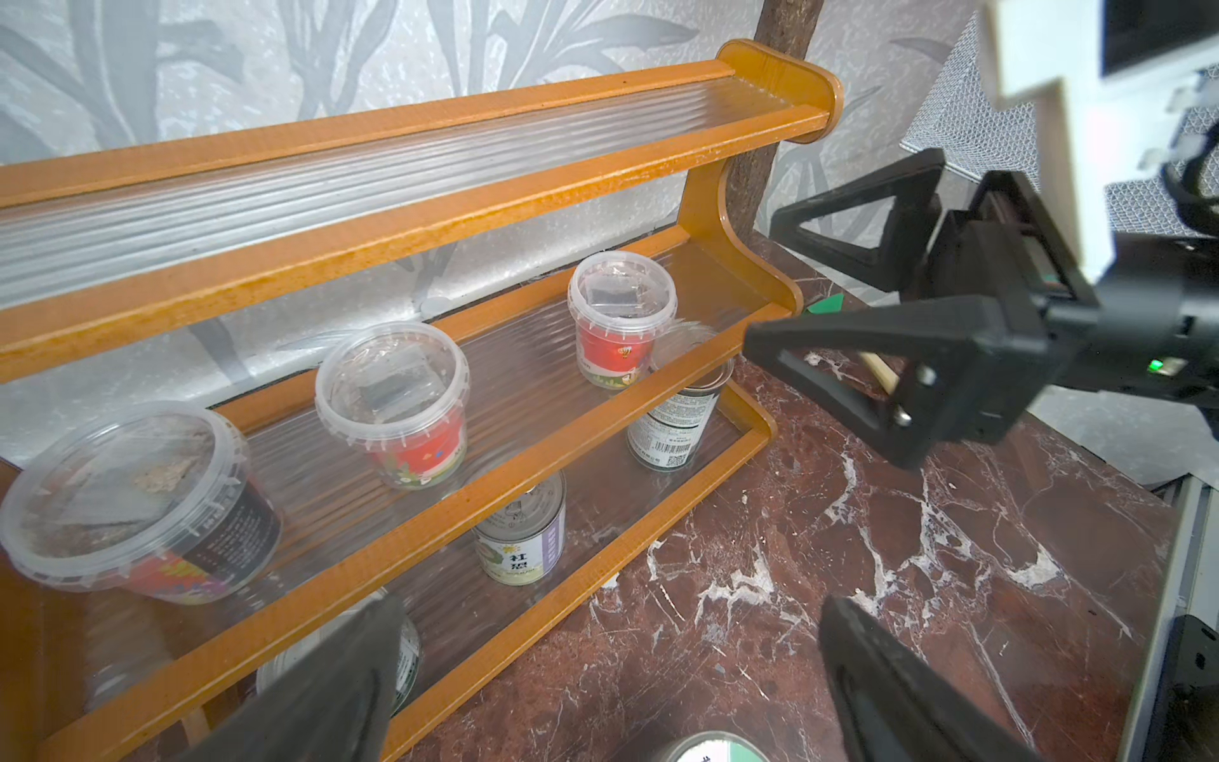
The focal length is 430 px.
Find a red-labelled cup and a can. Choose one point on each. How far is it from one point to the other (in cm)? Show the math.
Red-labelled cup: at (619, 289), depth: about 27.7 cm
Can: at (518, 538), depth: about 28.9 cm
Offset in the image plane: about 16.9 cm
Depth offset = 28.9 - 27.7 = 1.2 cm
Distance = sqrt(offset in the image plane^2 + depth offset^2) = sqrt(16.9^2 + 1.2^2) = 16.9 cm
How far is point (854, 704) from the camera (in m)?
0.082
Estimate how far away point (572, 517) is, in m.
0.399
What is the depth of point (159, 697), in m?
0.171
